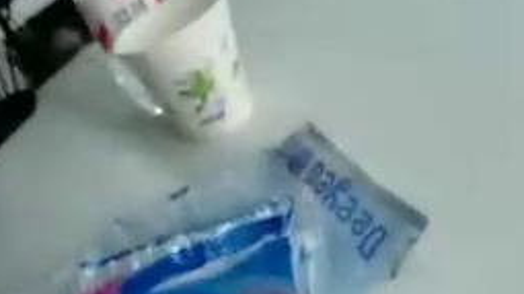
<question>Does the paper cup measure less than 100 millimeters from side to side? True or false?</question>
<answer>True.</answer>
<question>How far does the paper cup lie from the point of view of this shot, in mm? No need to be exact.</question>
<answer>230 millimeters.</answer>
